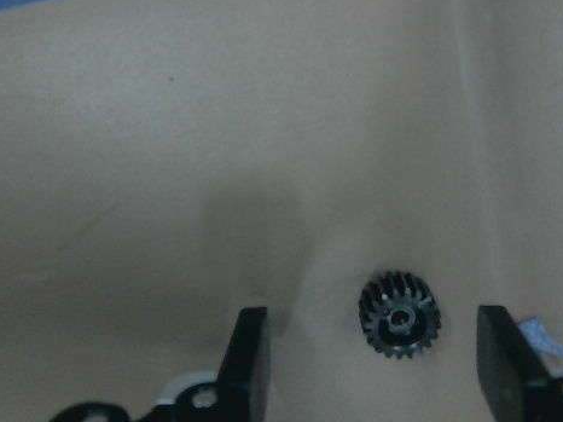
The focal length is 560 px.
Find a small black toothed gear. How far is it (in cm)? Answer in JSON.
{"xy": [399, 310], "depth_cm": 15.6}
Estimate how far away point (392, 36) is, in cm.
14.4
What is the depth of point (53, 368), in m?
0.16
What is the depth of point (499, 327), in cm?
13.9
